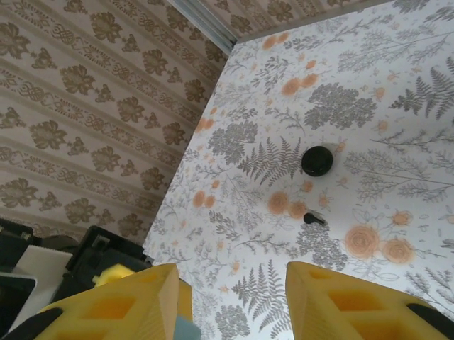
In this wrist-cam shot, is the black round disc at <317, 161> right of the fingers? (yes/no) Yes
Along the approach vector, what's the offset from the TCP to the black round disc at <317, 161>? Use a full sentence. The along-axis distance from the fingertips to the black round disc at <317, 161> works out to 31.2 cm.
